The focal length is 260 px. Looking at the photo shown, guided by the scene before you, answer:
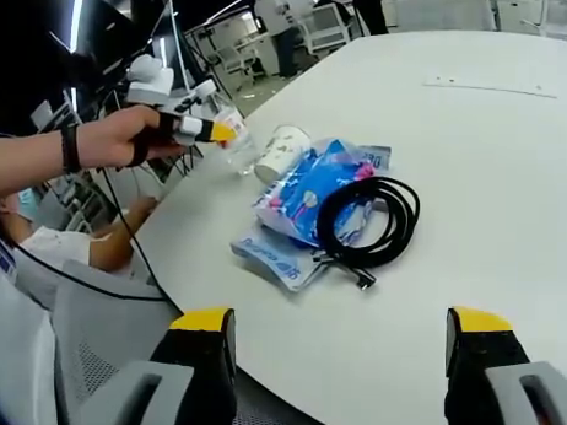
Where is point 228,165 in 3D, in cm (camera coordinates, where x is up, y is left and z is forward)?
(9.6, 11.6, 52.9)

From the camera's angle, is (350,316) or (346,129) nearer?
(350,316)

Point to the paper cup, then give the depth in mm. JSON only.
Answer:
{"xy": [280, 149], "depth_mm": 360}

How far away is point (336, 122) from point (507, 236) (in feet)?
1.192

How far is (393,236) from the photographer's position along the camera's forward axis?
23.1cm

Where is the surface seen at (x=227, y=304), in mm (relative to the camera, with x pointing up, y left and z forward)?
(-107, 69, 290)

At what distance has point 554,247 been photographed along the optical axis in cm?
14.2

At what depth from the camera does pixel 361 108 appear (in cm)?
46.4

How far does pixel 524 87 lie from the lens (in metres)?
0.294

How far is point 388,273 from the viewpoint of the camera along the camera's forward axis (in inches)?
8.97

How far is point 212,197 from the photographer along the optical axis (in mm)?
470

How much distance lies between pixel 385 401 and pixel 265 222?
0.225m

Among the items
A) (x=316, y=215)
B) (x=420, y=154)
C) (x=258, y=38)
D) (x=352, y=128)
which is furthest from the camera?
(x=258, y=38)

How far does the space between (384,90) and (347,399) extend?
550 millimetres

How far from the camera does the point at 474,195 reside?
0.754 feet

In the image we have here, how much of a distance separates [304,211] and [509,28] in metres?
3.104

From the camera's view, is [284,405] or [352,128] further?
[352,128]

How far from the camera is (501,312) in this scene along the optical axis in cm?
14.6
